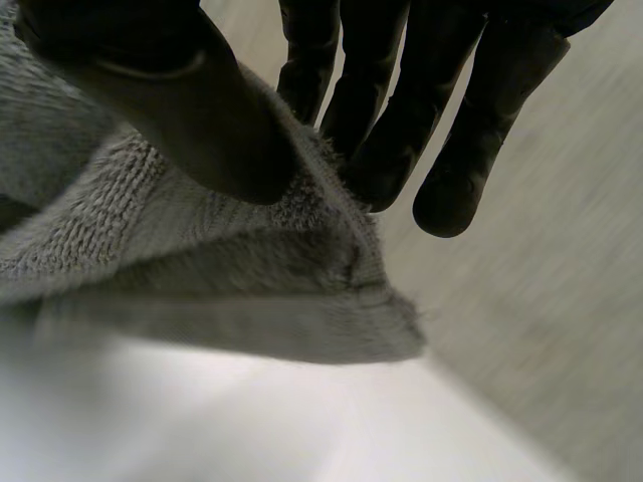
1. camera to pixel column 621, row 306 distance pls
Approx. 582 millimetres
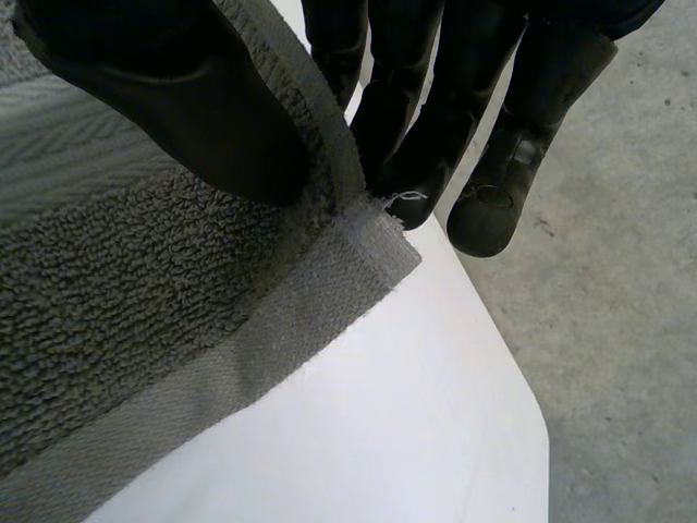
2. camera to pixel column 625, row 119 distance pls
Approx. 440 millimetres
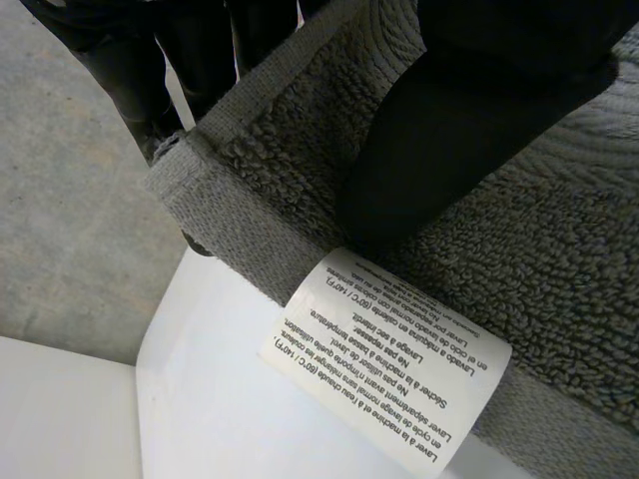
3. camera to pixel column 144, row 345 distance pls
Approx. 551 millimetres
